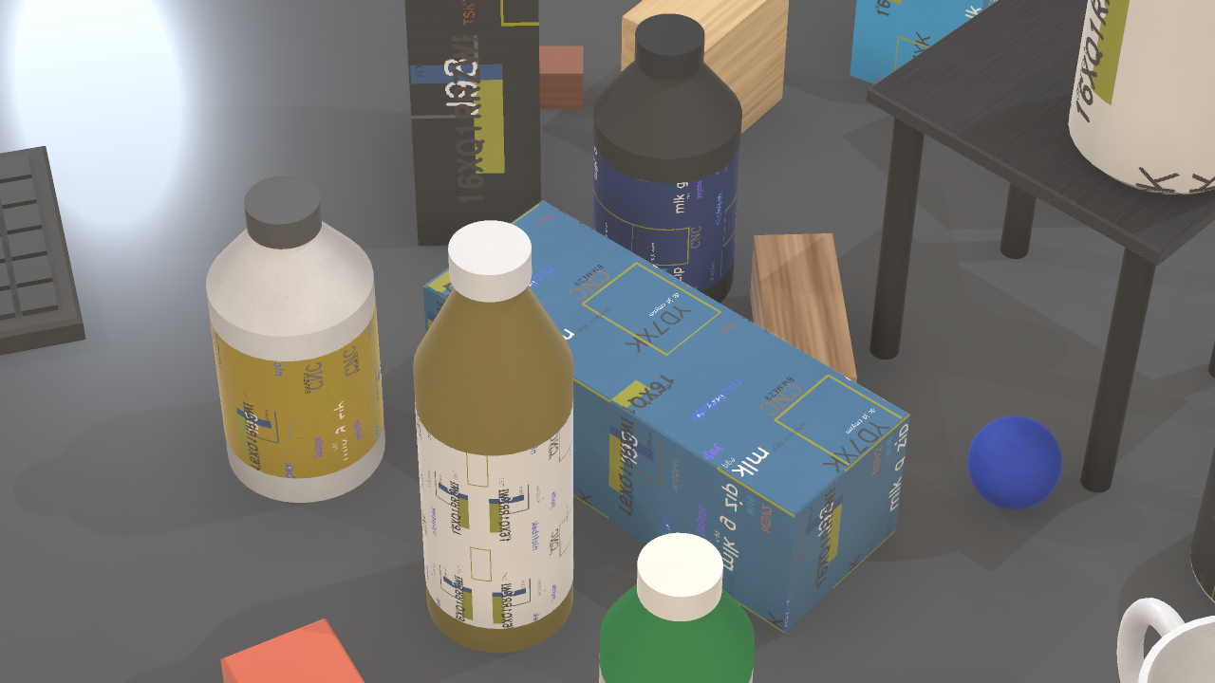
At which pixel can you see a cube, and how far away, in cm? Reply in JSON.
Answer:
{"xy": [561, 77], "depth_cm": 129.3}

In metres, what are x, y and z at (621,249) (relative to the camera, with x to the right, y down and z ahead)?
(0.006, -0.040, 1.123)

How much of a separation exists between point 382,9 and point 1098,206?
47.5 cm

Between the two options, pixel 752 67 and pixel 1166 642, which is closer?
pixel 1166 642

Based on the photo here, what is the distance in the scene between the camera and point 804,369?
3.509 ft

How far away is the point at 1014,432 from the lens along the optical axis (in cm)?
108.9

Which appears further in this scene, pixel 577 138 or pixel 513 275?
pixel 577 138

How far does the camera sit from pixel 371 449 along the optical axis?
1.11 m

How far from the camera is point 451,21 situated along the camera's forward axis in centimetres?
114.2

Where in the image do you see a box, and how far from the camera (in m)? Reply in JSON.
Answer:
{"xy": [712, 423], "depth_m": 1.046}

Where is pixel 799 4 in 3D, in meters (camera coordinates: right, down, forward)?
(0.101, -0.177, 1.373)

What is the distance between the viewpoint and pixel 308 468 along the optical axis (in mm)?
1096

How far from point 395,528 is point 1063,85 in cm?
33.4

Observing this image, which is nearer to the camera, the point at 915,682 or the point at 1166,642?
the point at 1166,642

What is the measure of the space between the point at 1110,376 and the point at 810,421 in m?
0.13

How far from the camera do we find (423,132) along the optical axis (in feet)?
3.88

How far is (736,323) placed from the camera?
1.09 meters

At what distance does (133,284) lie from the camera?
3.970 feet

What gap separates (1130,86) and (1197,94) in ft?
0.08
